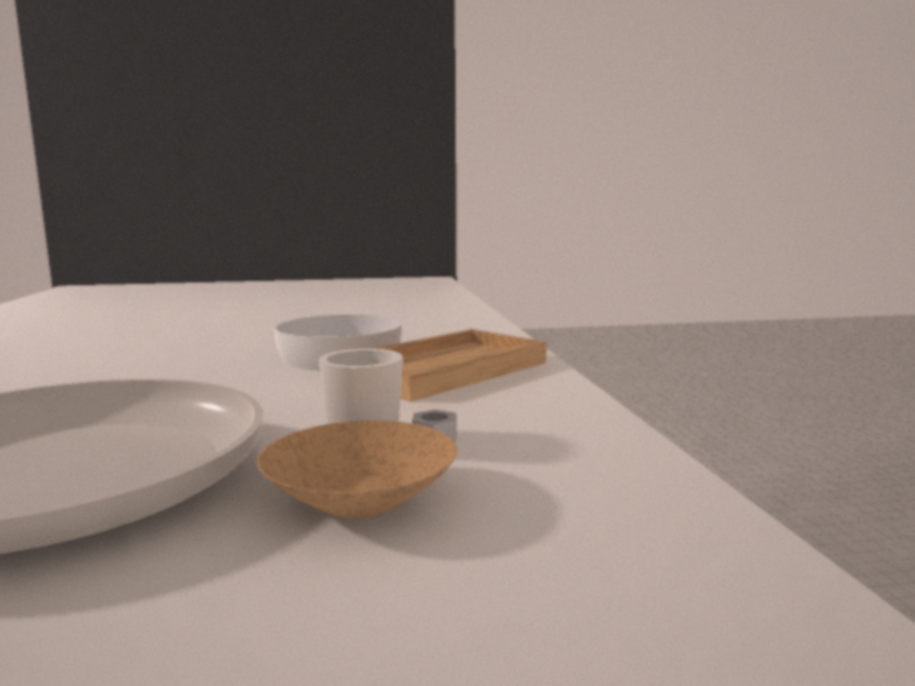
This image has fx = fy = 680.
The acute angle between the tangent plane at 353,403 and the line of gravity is 4 degrees.
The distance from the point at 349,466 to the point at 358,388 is 5 centimetres.
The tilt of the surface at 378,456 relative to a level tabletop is 39 degrees.
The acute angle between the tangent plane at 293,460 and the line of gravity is 48 degrees.
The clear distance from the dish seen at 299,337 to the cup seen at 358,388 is 15 centimetres.
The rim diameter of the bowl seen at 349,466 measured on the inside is 9 centimetres.
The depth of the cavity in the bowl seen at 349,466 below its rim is 2 centimetres.
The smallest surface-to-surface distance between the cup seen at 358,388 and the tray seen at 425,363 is 6 centimetres.
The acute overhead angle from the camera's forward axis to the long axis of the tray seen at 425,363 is 44 degrees.
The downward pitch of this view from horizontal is 12 degrees.
